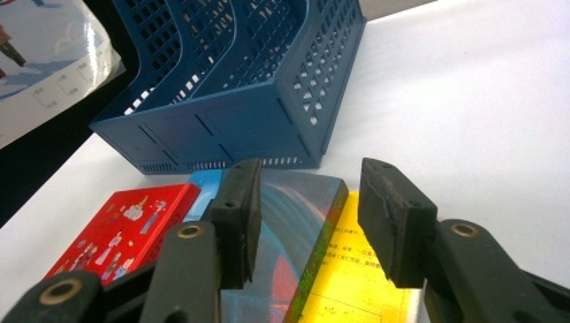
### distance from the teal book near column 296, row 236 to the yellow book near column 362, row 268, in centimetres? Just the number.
4.1

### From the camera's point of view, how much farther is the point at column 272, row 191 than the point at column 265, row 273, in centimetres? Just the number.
4.1

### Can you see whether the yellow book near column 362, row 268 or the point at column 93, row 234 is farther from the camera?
point at column 93, row 234

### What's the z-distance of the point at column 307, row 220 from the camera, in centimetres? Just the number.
17.7

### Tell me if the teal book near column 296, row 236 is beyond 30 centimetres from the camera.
no

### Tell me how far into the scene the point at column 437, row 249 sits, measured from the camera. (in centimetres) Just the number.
6.5

